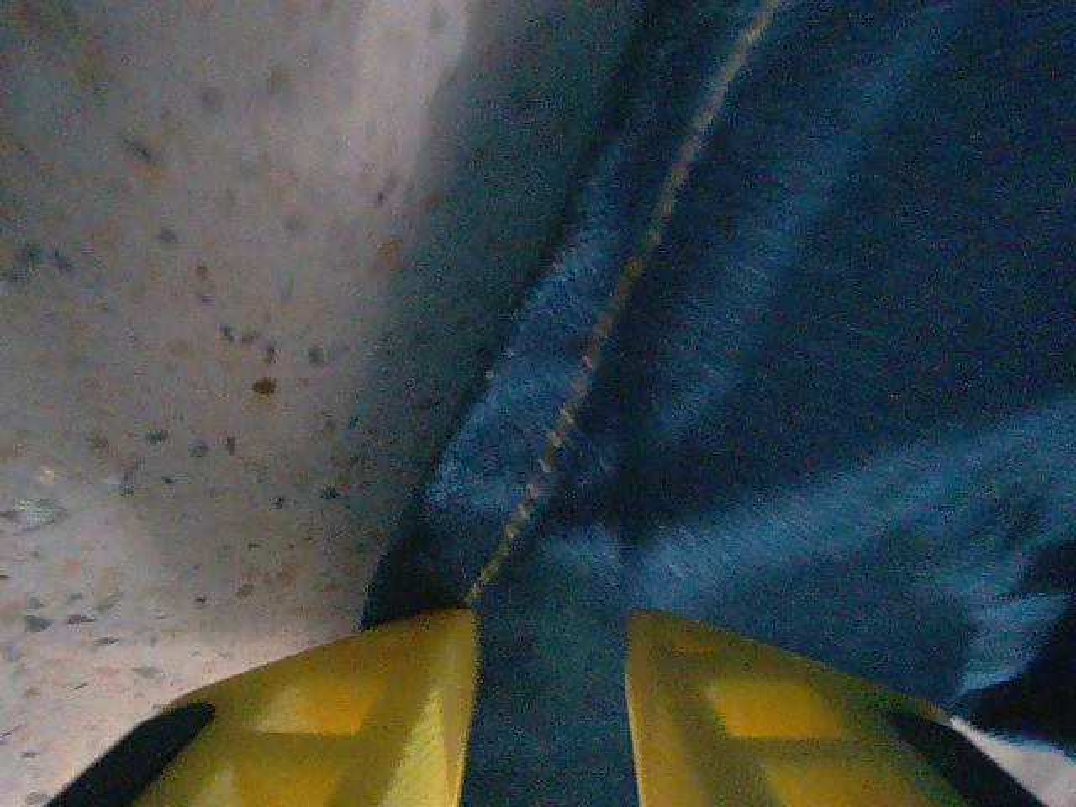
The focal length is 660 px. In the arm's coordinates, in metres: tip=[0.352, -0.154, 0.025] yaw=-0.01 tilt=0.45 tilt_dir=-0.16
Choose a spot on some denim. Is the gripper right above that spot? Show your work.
Denim: pixel (816, 461)
Where the gripper would land: (521, 598)
Error right in the image: about 0.051 m
Error up in the image: about 0.014 m
Image right, in the arm's axes = (cos(yaw), sin(yaw)) = (cos(-0.01), sin(-0.01)) = (1.000, -0.010)
Image up, in the arm's axes = (-sin(yaw), cos(yaw)) = (0.010, 1.000)
Move = error right * image right + error up * image up = 0.051 * (1.000, -0.010) + 0.014 * (0.010, 1.000) = (0.051, 0.013) m
Target = tip + move = (0.352, -0.154) + (0.051, 0.013) = (0.403, -0.141) m
Length of the move = sqrt(0.051^2 + 0.013^2) = 0.053 m
Lined up (within 0.02 m)? 0.053 >= 0.02, so no
